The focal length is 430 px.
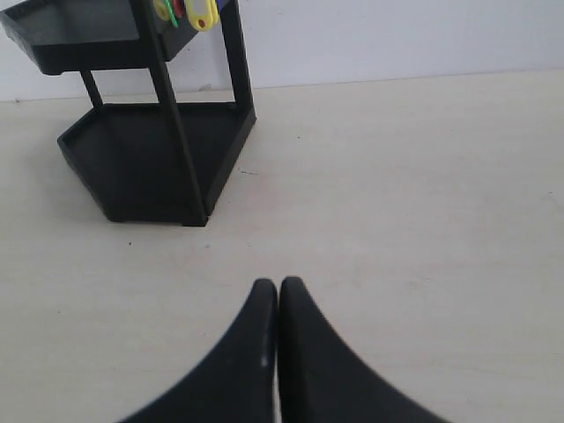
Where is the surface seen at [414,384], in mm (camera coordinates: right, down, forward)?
(81, 116, 266)

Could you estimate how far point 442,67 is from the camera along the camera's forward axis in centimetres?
63.1

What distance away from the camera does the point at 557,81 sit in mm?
586

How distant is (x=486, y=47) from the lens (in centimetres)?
60.6

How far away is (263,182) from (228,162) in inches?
1.83

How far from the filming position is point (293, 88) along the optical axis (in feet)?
2.214

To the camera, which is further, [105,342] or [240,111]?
[240,111]

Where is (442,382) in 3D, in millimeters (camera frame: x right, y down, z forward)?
(98, 114, 266)

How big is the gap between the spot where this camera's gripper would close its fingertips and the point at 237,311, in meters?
0.218

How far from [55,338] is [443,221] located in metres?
0.327

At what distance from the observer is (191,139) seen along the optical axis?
532mm

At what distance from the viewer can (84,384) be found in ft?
0.961

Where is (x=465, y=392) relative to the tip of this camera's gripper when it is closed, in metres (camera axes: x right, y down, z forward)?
(0.110, 0.086, 0.139)

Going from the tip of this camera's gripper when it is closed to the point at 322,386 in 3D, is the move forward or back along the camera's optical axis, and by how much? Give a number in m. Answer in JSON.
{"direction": "back", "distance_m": 0.052}

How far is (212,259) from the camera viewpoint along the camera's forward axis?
37.8cm

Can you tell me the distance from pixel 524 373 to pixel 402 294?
0.088m

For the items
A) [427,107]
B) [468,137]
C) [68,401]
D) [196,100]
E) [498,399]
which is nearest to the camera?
[498,399]

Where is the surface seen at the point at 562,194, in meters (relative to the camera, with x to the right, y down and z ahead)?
(0.255, 0.000, 0.396)

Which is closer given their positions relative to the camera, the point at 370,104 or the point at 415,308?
the point at 415,308

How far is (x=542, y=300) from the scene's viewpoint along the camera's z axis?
0.306m

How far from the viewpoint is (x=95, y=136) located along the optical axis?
0.578 m

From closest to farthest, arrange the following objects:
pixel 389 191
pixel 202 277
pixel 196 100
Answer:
pixel 202 277, pixel 389 191, pixel 196 100

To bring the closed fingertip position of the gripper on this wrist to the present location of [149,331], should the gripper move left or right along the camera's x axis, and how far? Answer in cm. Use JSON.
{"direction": "left", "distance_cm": 9.6}

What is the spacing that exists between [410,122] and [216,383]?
1.691ft

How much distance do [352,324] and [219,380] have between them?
252 mm

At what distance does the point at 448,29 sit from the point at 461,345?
1.527ft

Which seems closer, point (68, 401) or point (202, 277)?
point (68, 401)
